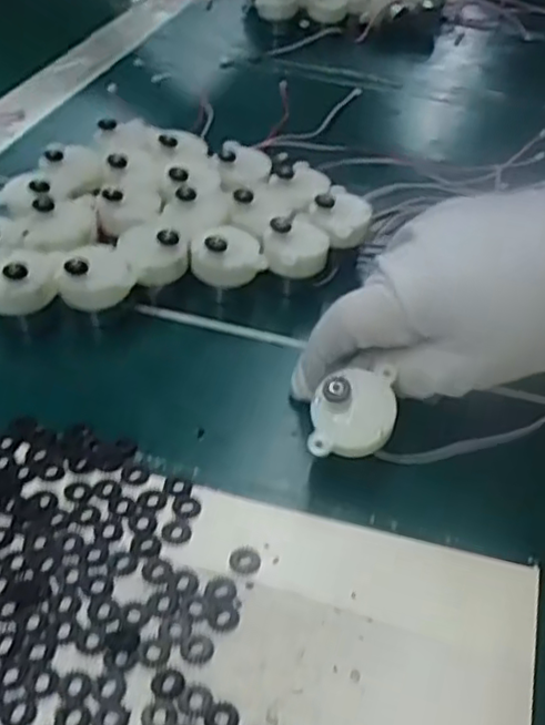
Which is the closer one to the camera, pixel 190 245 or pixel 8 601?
pixel 8 601

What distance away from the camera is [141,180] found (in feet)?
1.285

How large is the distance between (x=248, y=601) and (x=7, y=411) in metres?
0.135

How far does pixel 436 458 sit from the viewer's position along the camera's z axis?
27.9cm

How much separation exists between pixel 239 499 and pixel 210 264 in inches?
4.87

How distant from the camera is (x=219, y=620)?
22.5 centimetres

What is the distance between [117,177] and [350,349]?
0.180m

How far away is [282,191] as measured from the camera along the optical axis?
391mm

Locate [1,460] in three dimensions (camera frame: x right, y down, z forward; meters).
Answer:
(-0.104, 0.039, 0.276)

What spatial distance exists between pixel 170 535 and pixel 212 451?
0.045 m

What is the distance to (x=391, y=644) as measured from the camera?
22.0cm

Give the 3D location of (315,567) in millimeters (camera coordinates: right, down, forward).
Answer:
(15, 73, 242)

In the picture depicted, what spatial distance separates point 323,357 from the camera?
0.939 ft

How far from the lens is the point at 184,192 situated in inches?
14.68

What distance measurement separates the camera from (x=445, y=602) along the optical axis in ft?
0.764

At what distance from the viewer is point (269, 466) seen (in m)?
0.280

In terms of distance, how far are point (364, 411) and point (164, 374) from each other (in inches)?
3.99

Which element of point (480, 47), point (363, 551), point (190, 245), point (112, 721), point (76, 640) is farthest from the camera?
point (480, 47)

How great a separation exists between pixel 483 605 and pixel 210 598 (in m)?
0.095

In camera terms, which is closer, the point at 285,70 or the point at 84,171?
the point at 84,171

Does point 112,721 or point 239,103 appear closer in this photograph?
point 112,721

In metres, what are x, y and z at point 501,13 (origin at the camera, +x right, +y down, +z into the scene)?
(0.209, -0.309, 0.687)

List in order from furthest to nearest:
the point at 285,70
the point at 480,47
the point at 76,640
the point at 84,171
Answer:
1. the point at 480,47
2. the point at 285,70
3. the point at 84,171
4. the point at 76,640
